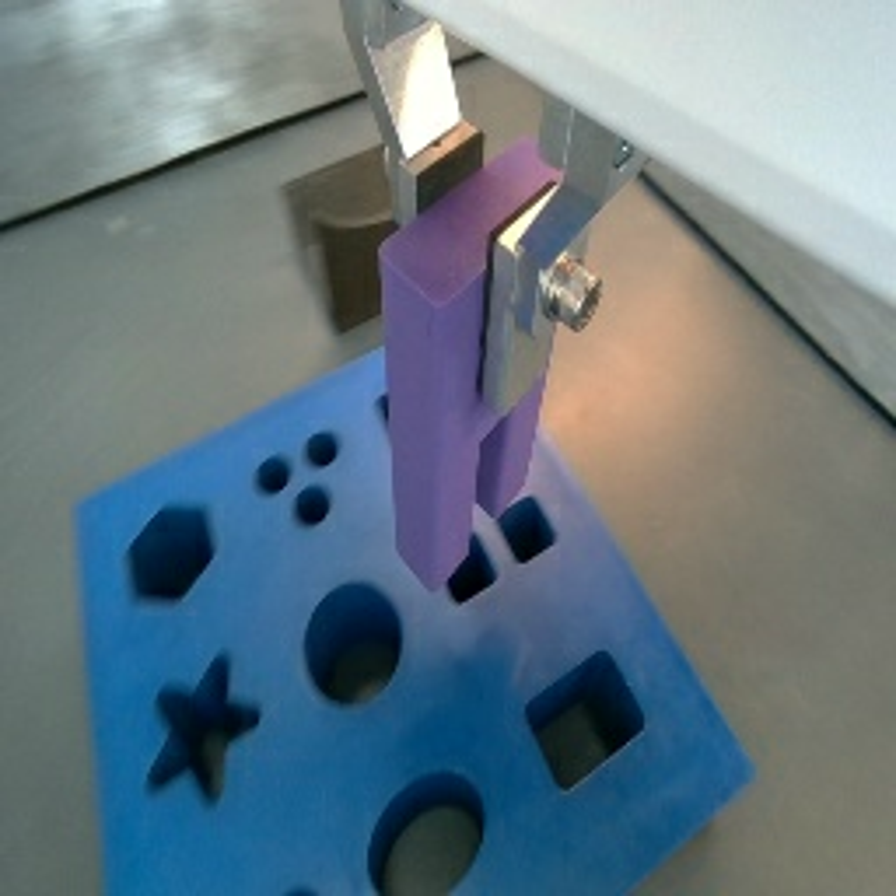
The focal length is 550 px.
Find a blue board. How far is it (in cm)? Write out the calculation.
Pixel: (250, 600)
Edge pixels: (86, 627), (660, 621)
Size in pixels = sqrt((660 - 86)^2 + (627 - 621)^2) = 574 px
Physical size ≈ 25.2 cm
Depth = focal length * physical size / size in pixels = 550 * 25.2 / 574 = 24.1 cm
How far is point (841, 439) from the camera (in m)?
0.34
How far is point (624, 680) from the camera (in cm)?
22.5
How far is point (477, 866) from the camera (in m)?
0.20
